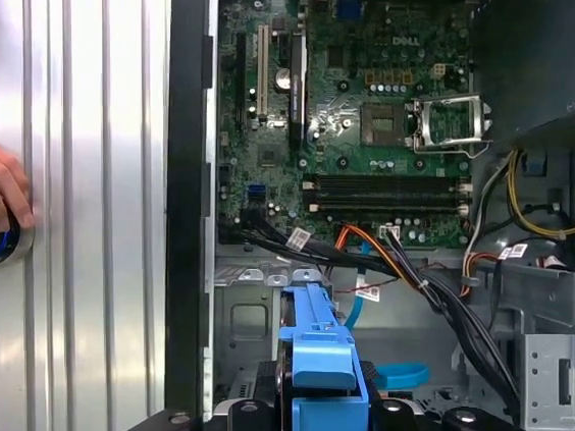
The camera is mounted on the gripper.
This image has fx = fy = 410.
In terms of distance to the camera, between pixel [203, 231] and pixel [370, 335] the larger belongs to pixel [370, 335].
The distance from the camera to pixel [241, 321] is 40.3 cm.
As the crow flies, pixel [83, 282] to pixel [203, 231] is 23.9 cm.
